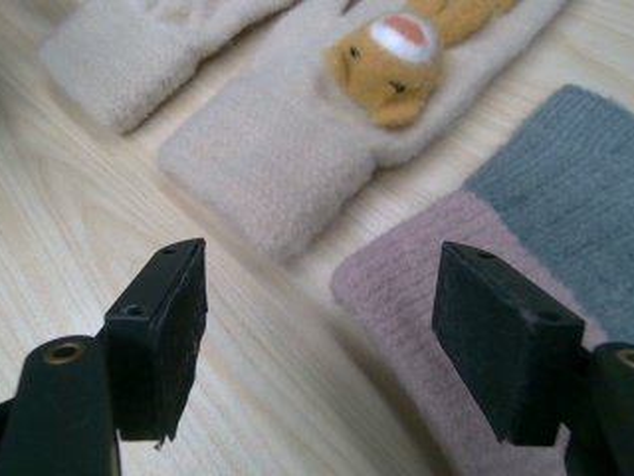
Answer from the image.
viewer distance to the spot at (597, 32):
17.8 centimetres.
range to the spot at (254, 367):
13.8 centimetres.
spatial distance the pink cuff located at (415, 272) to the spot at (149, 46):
15.4 centimetres.
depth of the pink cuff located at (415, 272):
12.5 centimetres.
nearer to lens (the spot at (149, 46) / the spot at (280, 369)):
The spot at (280, 369).
